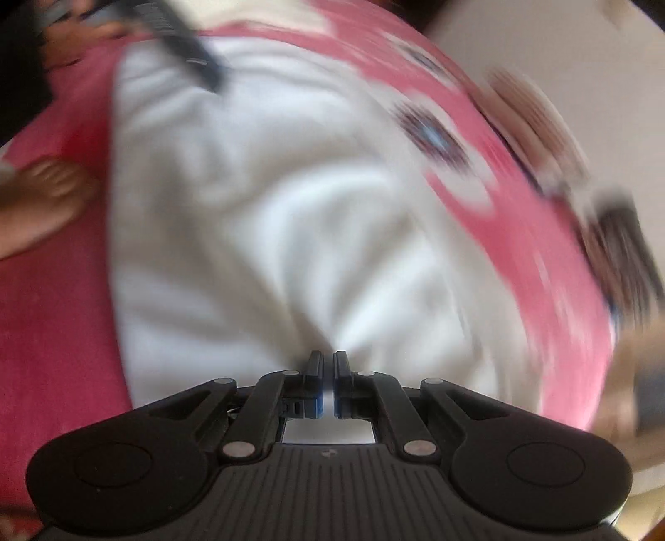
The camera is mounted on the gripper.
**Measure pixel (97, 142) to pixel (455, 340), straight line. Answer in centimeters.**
27.9 cm

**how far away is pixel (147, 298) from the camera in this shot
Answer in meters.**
0.129 m

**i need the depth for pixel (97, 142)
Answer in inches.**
6.0 in

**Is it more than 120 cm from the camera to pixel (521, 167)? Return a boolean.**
False

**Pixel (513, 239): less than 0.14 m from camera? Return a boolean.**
False

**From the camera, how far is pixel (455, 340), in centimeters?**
18.6 cm

